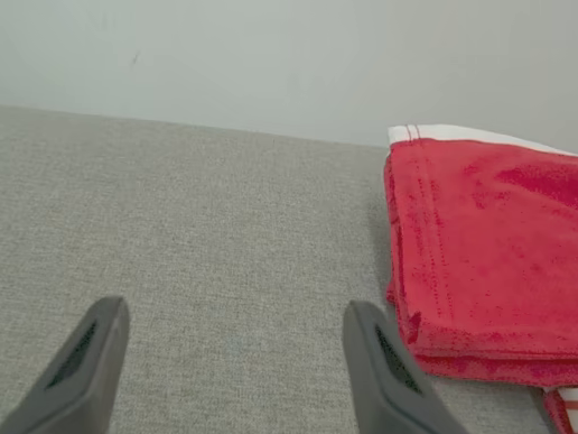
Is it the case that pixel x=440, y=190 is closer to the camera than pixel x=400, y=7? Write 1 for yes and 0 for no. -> 1
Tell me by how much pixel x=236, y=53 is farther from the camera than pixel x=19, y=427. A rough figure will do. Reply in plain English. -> Pixel x=236, y=53 is more remote from the camera than pixel x=19, y=427 by 54 cm.
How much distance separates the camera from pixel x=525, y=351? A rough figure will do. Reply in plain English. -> The distance from the camera to pixel x=525, y=351 comes out to 21 cm.
